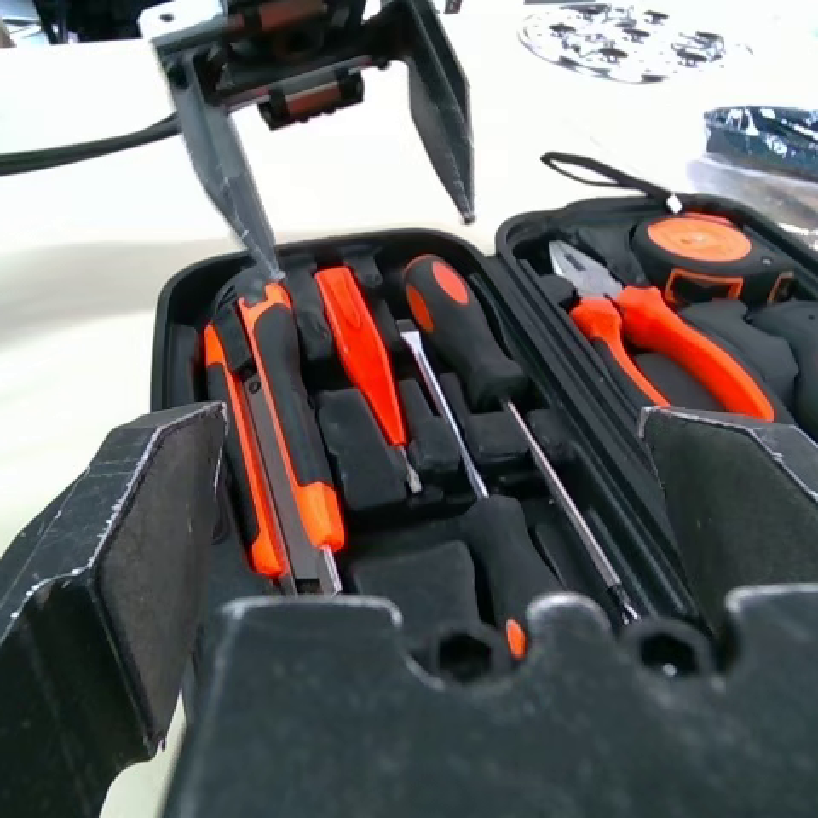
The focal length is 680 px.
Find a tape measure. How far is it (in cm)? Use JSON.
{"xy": [696, 256], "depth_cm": 30.1}
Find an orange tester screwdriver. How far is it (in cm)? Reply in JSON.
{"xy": [362, 353], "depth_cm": 25.6}
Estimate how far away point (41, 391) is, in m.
0.28
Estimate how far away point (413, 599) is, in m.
0.19
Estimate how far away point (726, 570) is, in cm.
7.9
